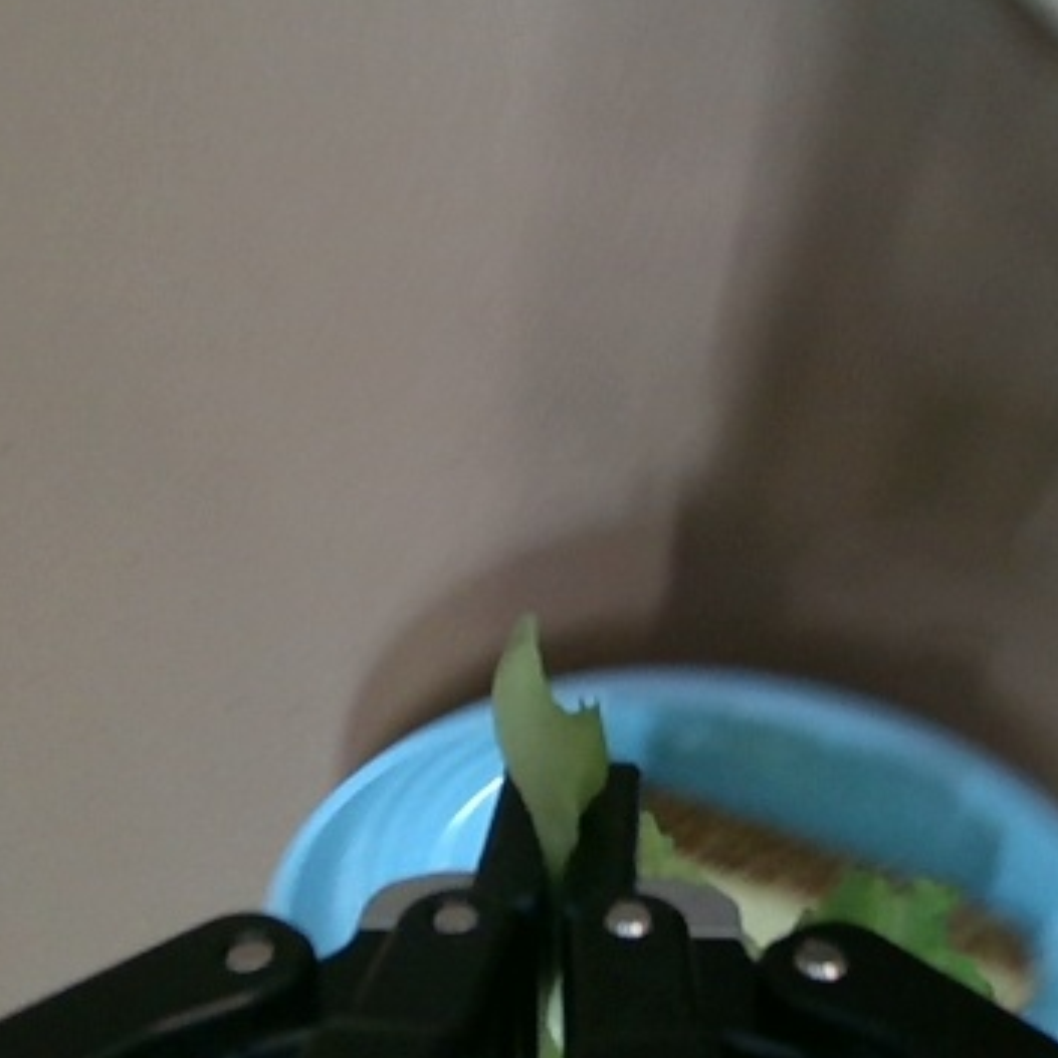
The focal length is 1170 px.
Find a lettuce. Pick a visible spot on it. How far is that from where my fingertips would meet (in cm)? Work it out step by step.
Where the fingertips would meet: at (578, 833), depth ≈ 16.4 cm
Lettuce: at (541, 746), depth ≈ 15.0 cm
Forward = object depth − fingertip depth = 15.0 − 16.4 = -1.4 cm
Right of the fingertips ≈ -0.4 cm
Down from the fingertips ≈ -1.6 cm
Distance = √(forward² + right² + down²) = √((-1.4)² + (-0.4)² + (-1.6)²) = 2.2 cm
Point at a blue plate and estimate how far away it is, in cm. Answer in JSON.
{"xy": [890, 764], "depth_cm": 22.1}
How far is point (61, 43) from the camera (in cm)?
20.5
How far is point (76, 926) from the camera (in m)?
0.317
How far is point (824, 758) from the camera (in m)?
0.223
